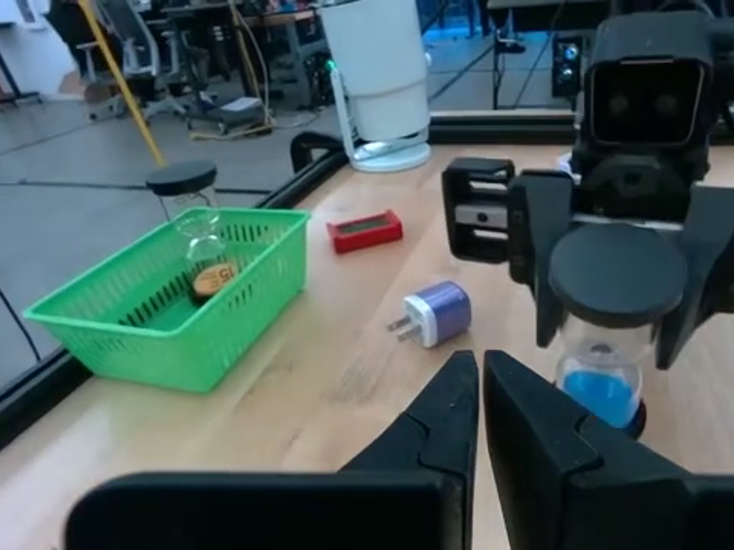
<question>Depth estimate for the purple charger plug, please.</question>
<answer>11.8 inches</answer>
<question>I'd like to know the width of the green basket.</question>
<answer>6.2 inches</answer>
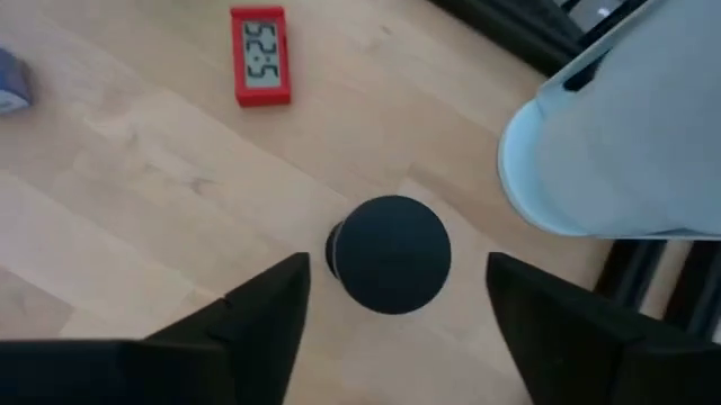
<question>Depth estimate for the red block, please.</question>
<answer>9.1 inches</answer>
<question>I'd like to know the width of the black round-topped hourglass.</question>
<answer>1.7 inches</answer>
